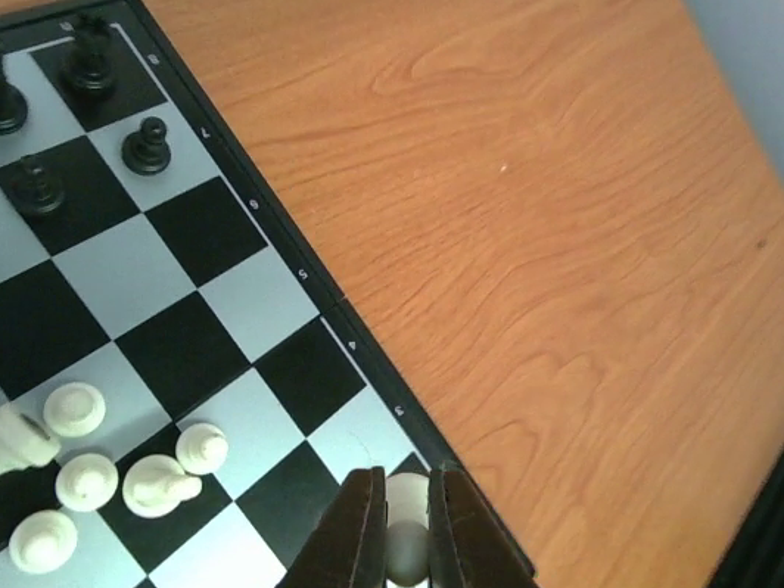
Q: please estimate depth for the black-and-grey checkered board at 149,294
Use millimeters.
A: roughly 190 mm
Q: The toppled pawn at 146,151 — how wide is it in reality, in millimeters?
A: roughly 15 mm
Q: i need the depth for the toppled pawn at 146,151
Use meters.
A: roughly 0.191 m
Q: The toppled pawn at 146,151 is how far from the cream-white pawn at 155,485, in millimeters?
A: roughly 107 mm
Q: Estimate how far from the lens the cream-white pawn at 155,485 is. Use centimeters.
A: roughly 16.8 cm
